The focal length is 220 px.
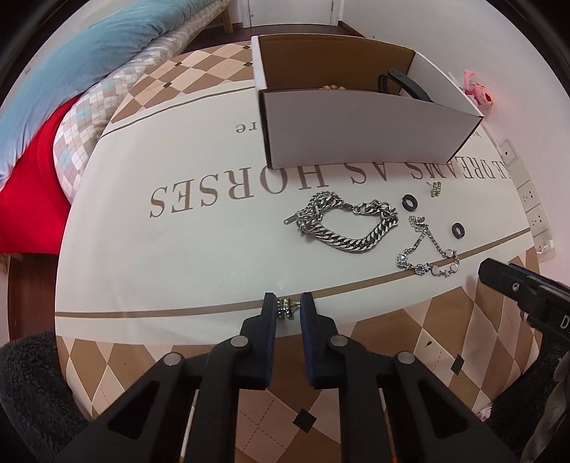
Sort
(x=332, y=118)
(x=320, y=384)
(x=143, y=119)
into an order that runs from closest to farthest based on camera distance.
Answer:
1. (x=320, y=384)
2. (x=332, y=118)
3. (x=143, y=119)

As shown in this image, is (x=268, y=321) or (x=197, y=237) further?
(x=197, y=237)

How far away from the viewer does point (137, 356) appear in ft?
0.377

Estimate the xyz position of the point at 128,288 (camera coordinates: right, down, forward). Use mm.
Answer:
(-120, 35, 131)

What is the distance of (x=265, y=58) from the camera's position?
0.515 ft

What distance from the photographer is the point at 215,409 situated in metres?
0.046

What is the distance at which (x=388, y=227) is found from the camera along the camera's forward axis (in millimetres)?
144

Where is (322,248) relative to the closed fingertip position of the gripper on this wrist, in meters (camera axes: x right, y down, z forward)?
(0.024, -0.031, 0.011)

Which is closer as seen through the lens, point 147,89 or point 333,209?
point 333,209

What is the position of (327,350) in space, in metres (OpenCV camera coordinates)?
(0.016, 0.043, 0.078)

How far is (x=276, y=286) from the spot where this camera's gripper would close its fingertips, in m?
0.010

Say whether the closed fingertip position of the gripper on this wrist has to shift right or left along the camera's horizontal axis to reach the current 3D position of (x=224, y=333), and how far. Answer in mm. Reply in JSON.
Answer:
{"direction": "left", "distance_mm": 38}

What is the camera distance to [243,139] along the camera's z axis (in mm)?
174

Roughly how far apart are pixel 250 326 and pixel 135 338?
10.2 cm

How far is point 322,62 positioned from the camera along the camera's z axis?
0.166 metres

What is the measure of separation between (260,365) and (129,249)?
0.463 feet

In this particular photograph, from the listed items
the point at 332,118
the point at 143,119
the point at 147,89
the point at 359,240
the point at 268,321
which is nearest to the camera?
the point at 268,321

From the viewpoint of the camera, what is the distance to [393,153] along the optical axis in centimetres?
15.4

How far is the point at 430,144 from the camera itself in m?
0.140

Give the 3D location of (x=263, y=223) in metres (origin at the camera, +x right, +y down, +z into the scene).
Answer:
(-0.016, -0.013, 0.147)

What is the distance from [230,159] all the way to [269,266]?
9.5 cm

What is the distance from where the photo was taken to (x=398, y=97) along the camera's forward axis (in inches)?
3.88

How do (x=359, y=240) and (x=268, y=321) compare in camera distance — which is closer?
(x=268, y=321)

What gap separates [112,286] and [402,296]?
217 millimetres

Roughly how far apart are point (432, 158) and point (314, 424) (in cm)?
23.4

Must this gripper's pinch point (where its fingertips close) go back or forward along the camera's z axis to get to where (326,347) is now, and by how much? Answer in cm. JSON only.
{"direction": "back", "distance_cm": 5.2}

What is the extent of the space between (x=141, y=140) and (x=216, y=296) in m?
0.192
